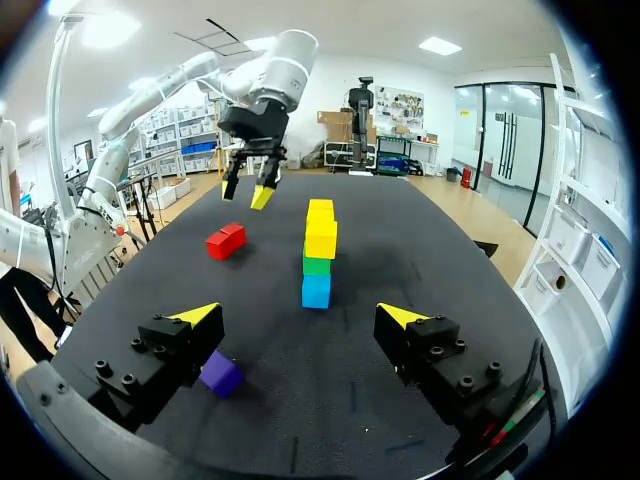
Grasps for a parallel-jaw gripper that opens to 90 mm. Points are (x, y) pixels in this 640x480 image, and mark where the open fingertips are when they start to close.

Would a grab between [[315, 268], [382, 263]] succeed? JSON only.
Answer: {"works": false, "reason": "misses"}

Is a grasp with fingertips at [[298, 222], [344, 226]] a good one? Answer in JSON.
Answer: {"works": true}

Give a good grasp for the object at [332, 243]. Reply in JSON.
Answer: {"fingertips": [[298, 236], [341, 237]]}

